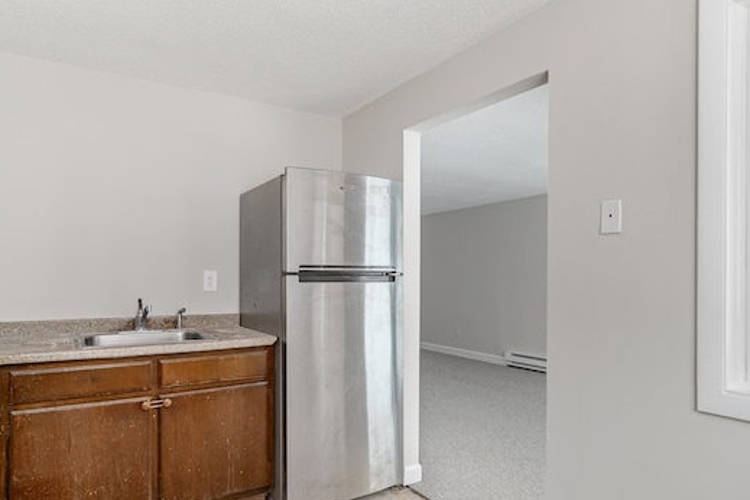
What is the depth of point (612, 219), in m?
1.645
